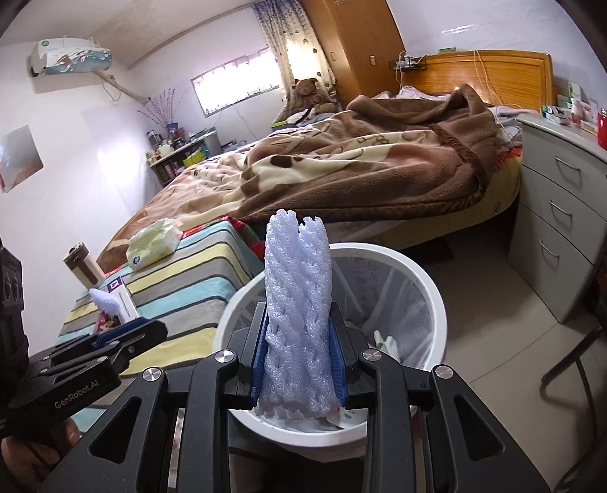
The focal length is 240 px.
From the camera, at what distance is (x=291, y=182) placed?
708 mm

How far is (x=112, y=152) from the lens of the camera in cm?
154.9

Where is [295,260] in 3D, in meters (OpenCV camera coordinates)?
(-0.004, 0.007, 0.119)

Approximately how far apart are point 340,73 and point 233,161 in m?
1.492

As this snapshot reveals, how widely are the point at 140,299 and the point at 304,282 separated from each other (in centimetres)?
40.9

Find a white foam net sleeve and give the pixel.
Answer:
[297,304]

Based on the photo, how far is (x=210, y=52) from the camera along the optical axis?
1.905m

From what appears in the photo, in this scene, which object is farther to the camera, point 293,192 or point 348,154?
point 348,154

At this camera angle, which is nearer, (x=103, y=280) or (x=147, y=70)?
(x=103, y=280)

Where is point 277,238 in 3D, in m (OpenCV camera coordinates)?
(-0.014, -0.004, 0.128)

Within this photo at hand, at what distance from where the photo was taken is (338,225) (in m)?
0.561

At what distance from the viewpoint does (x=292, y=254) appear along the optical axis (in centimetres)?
12.1

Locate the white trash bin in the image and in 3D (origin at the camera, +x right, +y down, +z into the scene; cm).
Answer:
(436, 300), at (12.5, 4.9, 19.7)

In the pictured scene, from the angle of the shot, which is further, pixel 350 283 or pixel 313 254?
pixel 350 283

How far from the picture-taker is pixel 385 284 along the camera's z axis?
0.956 ft

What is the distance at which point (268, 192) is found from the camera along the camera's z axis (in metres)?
0.684

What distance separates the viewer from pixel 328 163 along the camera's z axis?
0.708 metres

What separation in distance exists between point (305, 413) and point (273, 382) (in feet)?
0.061

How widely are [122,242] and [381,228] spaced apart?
0.882m
